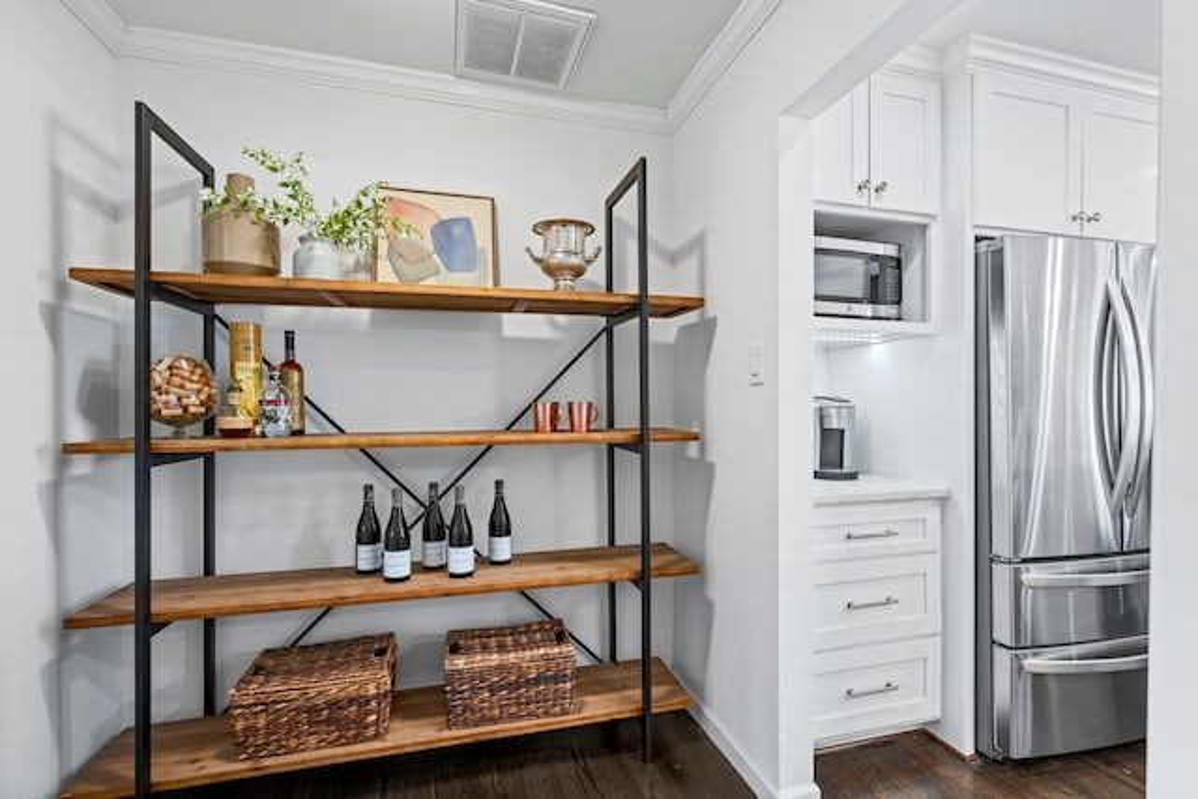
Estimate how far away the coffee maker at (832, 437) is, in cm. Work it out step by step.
Endpoints: (835, 397), (835, 479)
True size ≈ 32.2 cm
Size in pixels = 479 - 397 = 82 px
Focal length ≈ 610 px
Depth = focal length × true size / size in pixels = 610 × 32.2 / 82 = 239.5 cm
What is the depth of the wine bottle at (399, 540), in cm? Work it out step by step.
Endpoints: (397, 488), (396, 582)
True size ≈ 30.2 cm
Size in pixels = √((397 - 396)² + (582 - 488)²) = 94 px
Depth = focal length × true size / size in pixels = 610 × 30.2 / 94 = 196.0 cm
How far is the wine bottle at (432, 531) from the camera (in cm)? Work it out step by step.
Endpoints: (434, 482), (433, 569)
True size ≈ 30.2 cm
Size in pixels = √((434 - 433)² + (569 - 482)²) = 87 px
Depth = focal length × true size / size in pixels = 610 × 30.2 / 87 = 211.7 cm
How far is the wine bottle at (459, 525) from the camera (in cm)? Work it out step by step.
Endpoints: (461, 485), (461, 578)
True size ≈ 30.6 cm
Size in pixels = 578 - 485 = 93 px
Depth = focal length × true size / size in pixels = 610 × 30.6 / 93 = 200.7 cm
